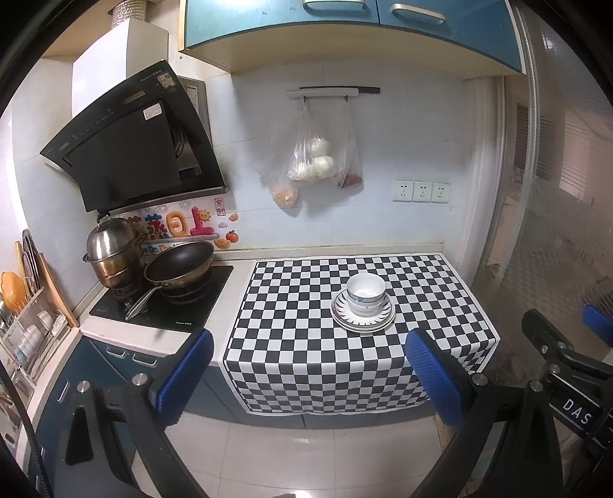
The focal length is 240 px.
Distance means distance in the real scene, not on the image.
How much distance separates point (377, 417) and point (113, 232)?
142.8cm

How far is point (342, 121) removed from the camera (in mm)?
712

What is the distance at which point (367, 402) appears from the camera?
0.680m

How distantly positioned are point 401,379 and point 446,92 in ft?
3.420

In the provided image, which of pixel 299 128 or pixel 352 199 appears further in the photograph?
pixel 352 199

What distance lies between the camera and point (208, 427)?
100.1 centimetres

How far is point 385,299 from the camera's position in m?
0.716

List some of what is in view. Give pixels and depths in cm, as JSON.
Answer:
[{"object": "plates", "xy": [363, 321], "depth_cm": 66.2}, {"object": "frying pan", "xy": [179, 265], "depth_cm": 89.2}, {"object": "steel steamer pot", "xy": [111, 249], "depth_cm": 72.9}, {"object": "checkered cloth", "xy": [291, 307], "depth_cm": 78.0}]

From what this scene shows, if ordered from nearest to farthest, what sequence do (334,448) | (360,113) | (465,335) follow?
(465,335) → (360,113) → (334,448)

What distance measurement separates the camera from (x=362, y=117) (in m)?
0.719

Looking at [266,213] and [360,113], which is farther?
[266,213]

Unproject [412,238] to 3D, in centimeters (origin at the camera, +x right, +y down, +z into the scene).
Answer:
(48.3, -10.5, 99.1)

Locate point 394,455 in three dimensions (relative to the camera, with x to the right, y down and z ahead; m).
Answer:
(0.441, 0.974, 0.825)

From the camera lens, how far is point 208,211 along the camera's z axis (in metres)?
0.958

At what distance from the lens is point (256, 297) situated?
2.724 ft

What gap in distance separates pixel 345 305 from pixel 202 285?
1.698 feet

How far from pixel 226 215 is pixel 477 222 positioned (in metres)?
1.058

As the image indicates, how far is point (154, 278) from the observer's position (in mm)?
768
